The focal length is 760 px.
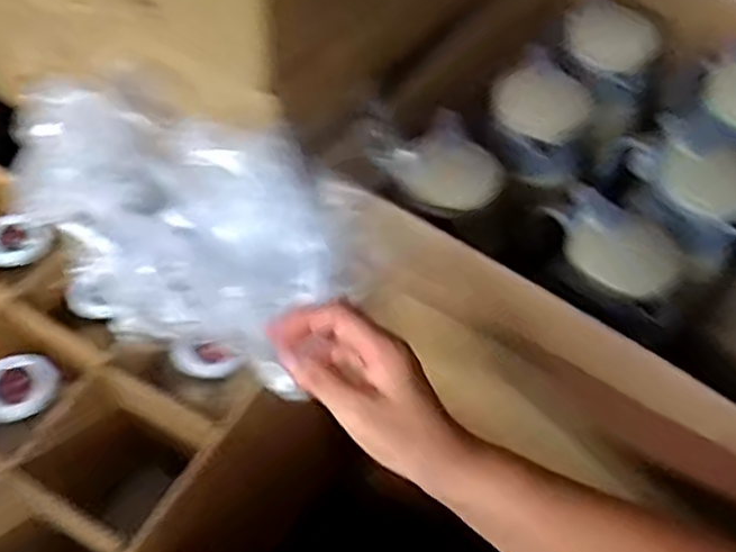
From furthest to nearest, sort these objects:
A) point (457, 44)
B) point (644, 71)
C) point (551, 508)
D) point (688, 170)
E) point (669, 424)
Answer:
point (457, 44) > point (644, 71) > point (688, 170) > point (669, 424) > point (551, 508)

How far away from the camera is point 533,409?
59.5 cm

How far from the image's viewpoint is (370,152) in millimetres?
616

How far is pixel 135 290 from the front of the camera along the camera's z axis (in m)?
0.62

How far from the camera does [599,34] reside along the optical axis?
81.5cm

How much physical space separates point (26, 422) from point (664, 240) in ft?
1.78

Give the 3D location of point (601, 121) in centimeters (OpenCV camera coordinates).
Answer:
(23.4, -15.4, 75.6)

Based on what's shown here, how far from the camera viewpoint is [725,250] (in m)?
0.66

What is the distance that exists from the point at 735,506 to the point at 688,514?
3.5 cm

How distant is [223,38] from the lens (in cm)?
55.0

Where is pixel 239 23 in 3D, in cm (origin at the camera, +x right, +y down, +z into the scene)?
(-9.0, -17.7, 53.2)

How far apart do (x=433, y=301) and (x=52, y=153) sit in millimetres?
326

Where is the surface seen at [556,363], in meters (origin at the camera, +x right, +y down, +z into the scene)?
(0.142, 0.066, 0.567)

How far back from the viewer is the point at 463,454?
16.96 inches

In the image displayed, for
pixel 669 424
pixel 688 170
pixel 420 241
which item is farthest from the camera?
pixel 688 170

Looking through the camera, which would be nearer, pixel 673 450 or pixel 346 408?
pixel 346 408

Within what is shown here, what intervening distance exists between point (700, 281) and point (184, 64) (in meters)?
0.50

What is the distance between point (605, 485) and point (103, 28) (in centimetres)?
53.7

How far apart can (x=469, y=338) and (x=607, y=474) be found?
0.15 metres

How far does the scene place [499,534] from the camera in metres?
0.44

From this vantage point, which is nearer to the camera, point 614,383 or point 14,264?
point 614,383

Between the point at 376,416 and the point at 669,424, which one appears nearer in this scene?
the point at 376,416

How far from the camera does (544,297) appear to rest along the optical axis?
0.55m
